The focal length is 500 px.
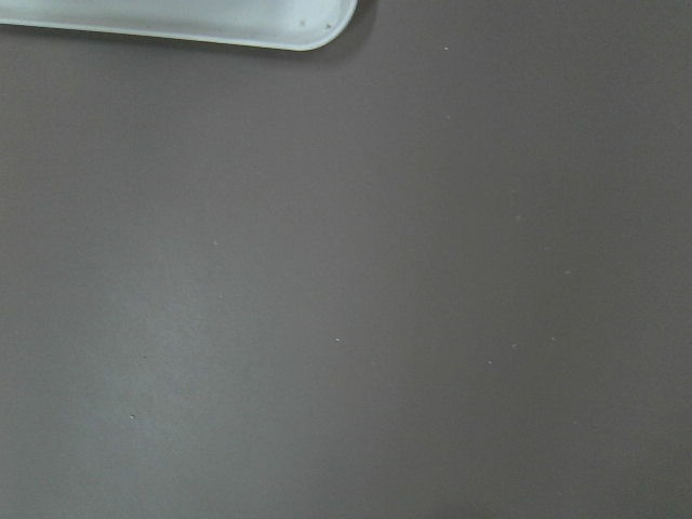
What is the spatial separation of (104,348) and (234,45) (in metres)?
0.22

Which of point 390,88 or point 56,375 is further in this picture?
point 56,375

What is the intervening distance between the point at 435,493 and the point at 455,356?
10.0 cm

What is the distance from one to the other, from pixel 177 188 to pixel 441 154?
163 millimetres

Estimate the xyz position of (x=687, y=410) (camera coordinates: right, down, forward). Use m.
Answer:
(0.211, 0.092, 0.310)

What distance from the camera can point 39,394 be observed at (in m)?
0.36

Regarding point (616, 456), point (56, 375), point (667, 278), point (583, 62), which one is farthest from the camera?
point (56, 375)

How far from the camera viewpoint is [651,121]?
10.73 inches

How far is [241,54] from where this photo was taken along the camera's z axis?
29.3cm

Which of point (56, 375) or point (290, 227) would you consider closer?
point (290, 227)

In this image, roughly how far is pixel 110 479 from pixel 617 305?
369 mm

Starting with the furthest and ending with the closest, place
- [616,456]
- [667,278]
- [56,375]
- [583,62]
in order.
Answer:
[56,375] > [616,456] > [667,278] > [583,62]

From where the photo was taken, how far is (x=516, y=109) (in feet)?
0.92

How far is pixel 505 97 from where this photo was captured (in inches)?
10.97

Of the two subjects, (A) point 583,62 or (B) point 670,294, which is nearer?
(A) point 583,62

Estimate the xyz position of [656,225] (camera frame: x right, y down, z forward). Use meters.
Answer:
(0.176, -0.021, 0.285)

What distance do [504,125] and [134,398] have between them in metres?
0.30

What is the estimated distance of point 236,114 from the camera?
300 millimetres

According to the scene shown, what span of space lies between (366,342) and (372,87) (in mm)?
155

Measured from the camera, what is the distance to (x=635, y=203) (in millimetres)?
284

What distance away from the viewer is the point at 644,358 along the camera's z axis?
0.31 metres

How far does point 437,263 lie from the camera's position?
12.03 inches

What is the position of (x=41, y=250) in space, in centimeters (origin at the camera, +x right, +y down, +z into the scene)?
(-20.5, -0.8, 33.7)
